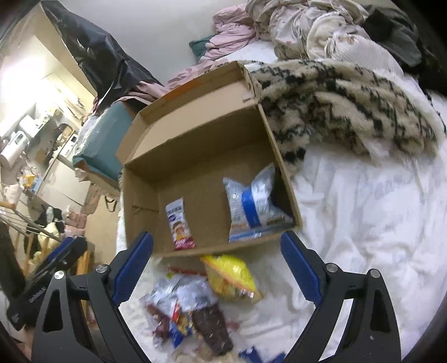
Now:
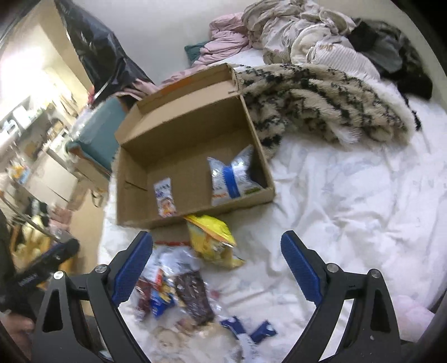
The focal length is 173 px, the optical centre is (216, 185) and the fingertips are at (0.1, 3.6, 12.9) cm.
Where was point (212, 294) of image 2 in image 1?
[231, 325]
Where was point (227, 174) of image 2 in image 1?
[247, 204]
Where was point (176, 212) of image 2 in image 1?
[191, 238]
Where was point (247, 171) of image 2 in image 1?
[269, 198]
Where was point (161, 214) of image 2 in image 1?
[175, 240]
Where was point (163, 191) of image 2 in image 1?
[175, 213]
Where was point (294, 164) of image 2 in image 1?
[320, 183]
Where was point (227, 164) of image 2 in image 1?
[246, 186]
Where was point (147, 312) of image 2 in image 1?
[164, 338]
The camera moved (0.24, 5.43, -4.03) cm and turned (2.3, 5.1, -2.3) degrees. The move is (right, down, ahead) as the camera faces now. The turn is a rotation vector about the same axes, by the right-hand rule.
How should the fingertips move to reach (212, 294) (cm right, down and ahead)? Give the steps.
In image 1: (231, 325)
Lens distortion: too large to triangulate
Depth by eye ~ 23.5 cm
Right of the camera ~ -0.6 cm
Down from the camera ~ 17.2 cm
From the fingertips = (right, down, depth) - fingertips = (-0.6, 17.2, 23.5) - (0.1, 3.6, 12.9) = (-0.7, 13.6, 10.6) cm
Is that point where the fingertips would close? no
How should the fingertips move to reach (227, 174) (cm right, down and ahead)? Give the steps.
In image 1: (247, 204)
Lens distortion: small
Without the rotation = (247, 204) rotated by (-2.3, -5.1, 2.3) degrees = (231, 212)
Disparity in y = 212 - 174 = 38 px
Pixels from centre = 212 - 185 = 27 px
Depth = (focal length * move down - pixels from centre * move ahead) / disparity = (173 * 5.43 - 27 * (-4.03)) / 38 = (939.39 - (-108.81)) / 38 = 1048.2 / 38 = 27.6 cm
Right of the camera = (x - centre x) * depth / focal length = (227 - 216) * 27.6 / 173 = 1.8 cm
Down from the camera = (y - centre y) * depth / focal length = (174 - 185) * 27.6 / 173 = -1.8 cm
From the fingertips = (right, down, depth) - fingertips = (1.8, -1.8, 27.6) - (0.1, 3.6, 12.9) = (1.7, -5.4, 14.7) cm
Is that point where the fingertips would close? no
